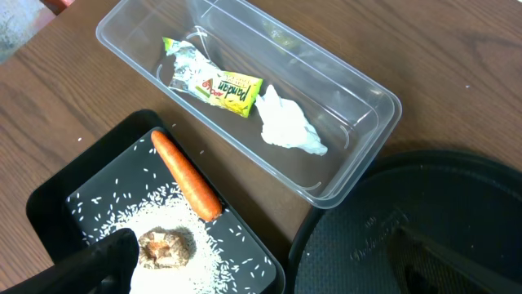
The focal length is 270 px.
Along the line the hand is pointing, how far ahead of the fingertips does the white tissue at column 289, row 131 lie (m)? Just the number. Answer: 0.220
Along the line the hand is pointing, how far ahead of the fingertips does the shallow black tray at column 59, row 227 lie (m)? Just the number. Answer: 0.177
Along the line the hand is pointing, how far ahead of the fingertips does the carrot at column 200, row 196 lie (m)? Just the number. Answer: 0.182
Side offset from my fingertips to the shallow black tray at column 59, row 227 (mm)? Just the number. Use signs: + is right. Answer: -253
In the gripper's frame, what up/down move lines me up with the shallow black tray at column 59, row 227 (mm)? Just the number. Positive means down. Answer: 161
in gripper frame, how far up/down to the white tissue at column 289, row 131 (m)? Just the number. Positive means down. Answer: 0.050
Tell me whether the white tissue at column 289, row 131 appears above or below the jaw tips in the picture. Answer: above
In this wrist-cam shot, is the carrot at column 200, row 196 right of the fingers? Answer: no
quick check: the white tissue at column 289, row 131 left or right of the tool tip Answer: right
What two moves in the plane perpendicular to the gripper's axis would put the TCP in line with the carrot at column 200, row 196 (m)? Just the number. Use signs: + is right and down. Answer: -0.073, 0.116
